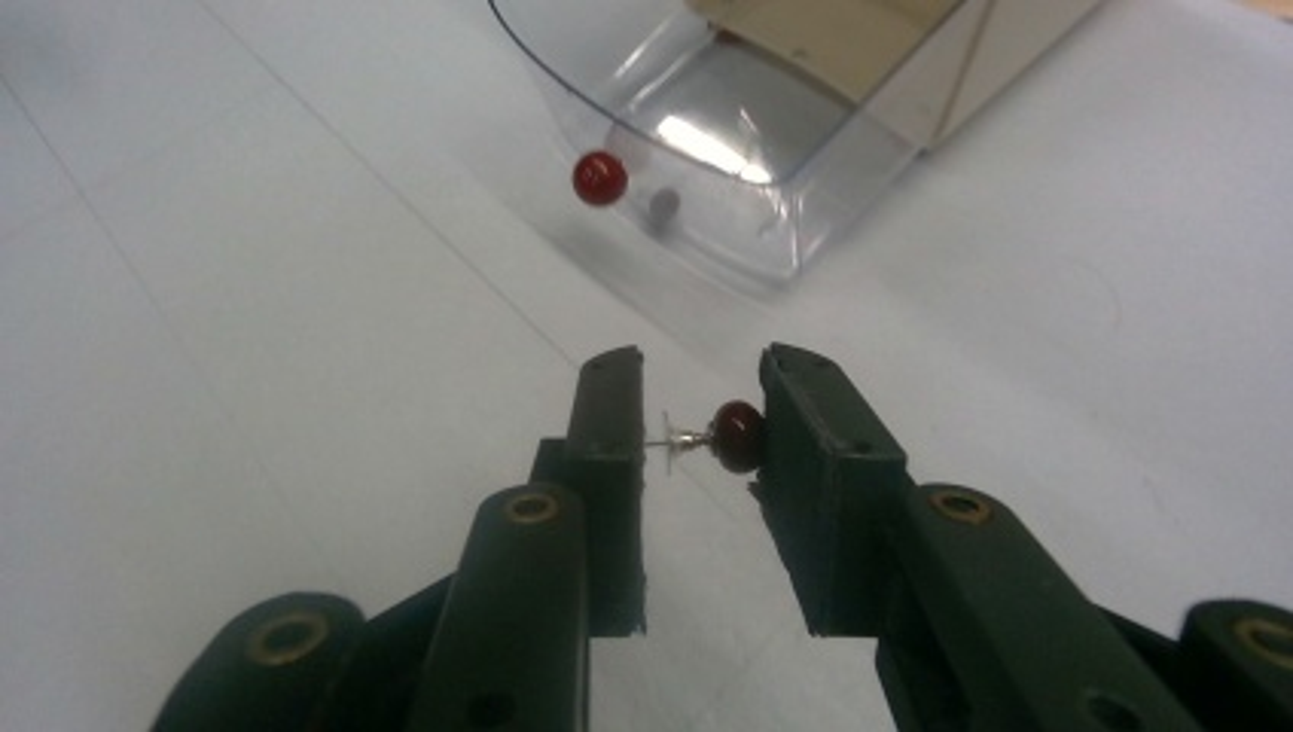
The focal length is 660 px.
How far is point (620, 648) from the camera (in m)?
0.170
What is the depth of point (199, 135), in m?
0.278
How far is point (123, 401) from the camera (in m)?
0.218
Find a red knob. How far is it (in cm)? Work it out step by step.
Position in the image: (599, 178)
Edges: (581, 197), (618, 160)
Size in the image = sqrt((618 - 581)**2 + (197 - 160)**2) = 52 px
Actual size ~ 1.6 cm
Depth = focal length * actual size / size in the image = 660 * 1.6 / 52 = 20.3 cm
